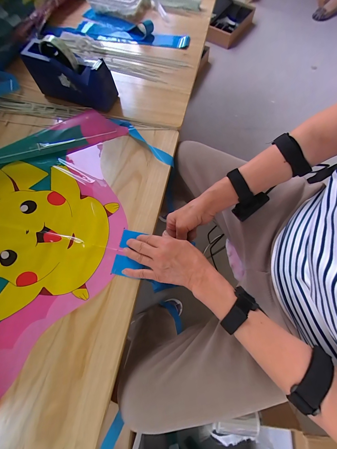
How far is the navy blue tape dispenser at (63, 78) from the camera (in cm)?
48.5
